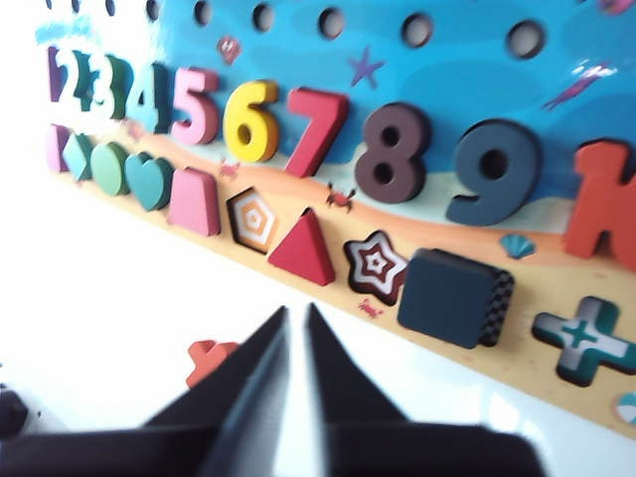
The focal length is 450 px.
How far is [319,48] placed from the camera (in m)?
0.196

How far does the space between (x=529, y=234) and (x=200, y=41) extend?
0.184m

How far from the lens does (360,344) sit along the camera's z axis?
222 millimetres

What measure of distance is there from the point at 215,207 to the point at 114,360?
14.2cm

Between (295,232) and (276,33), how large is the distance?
0.092 m

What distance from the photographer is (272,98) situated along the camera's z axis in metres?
0.214

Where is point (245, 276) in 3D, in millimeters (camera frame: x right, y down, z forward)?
(-44, 23, 256)

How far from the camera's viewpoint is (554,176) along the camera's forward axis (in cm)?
15.8

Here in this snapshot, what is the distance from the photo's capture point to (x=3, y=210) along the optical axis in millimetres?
378

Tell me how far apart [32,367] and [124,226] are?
168 mm

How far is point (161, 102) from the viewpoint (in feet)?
0.838

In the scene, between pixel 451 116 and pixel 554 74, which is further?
pixel 451 116

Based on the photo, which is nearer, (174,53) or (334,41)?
(334,41)

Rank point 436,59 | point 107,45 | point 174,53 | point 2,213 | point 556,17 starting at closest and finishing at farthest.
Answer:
point 556,17 < point 436,59 < point 174,53 < point 107,45 < point 2,213

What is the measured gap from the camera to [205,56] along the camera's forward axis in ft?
0.770

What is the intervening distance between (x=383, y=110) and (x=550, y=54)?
60mm

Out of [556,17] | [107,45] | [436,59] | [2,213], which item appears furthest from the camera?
[2,213]

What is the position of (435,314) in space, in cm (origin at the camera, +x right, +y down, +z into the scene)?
(4.5, 3.1, 18.2)

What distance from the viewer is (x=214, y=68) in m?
0.233

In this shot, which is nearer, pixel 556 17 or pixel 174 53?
pixel 556 17

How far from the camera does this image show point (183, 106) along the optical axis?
241 millimetres

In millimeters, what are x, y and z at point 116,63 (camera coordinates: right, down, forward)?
(-124, -104, 271)

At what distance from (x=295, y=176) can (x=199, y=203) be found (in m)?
0.072
